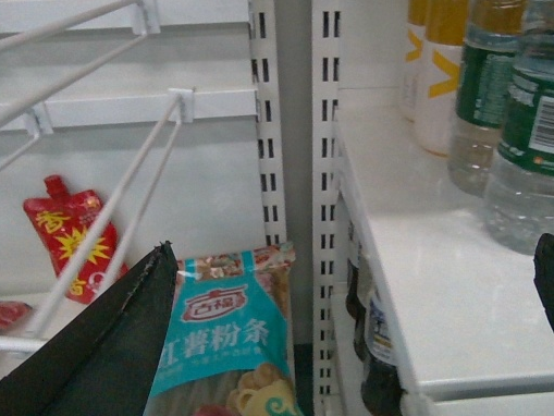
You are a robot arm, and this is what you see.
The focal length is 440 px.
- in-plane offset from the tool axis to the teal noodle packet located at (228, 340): 4 inches to the left, 12 inches down.
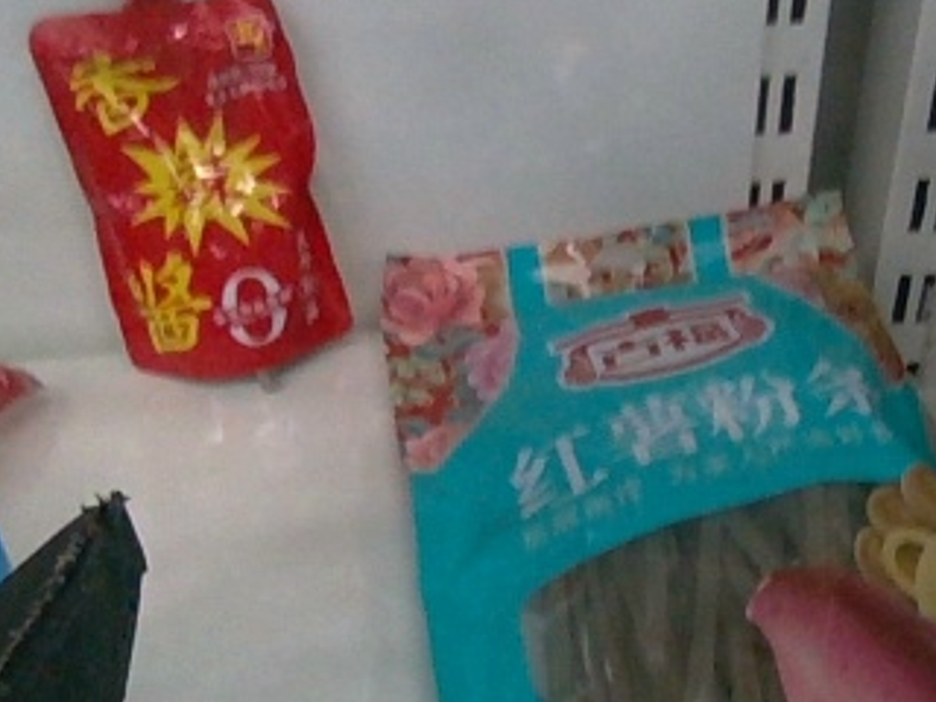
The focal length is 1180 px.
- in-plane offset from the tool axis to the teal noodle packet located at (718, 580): 2 inches to the right, 6 inches down.
